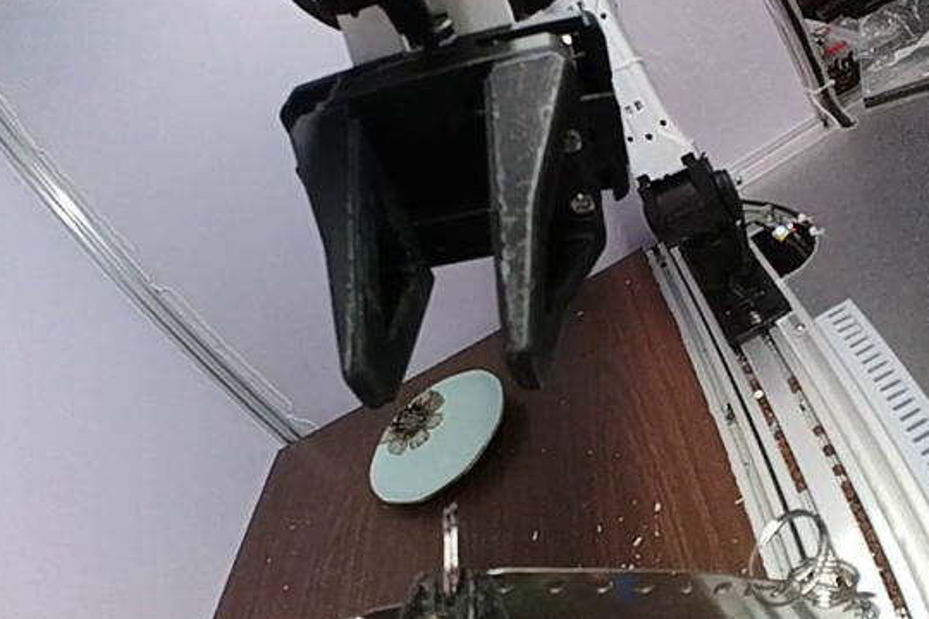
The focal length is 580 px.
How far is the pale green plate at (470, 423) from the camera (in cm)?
68.6
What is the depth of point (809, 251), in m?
0.504
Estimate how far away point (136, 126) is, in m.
0.754
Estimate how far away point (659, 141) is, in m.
0.473
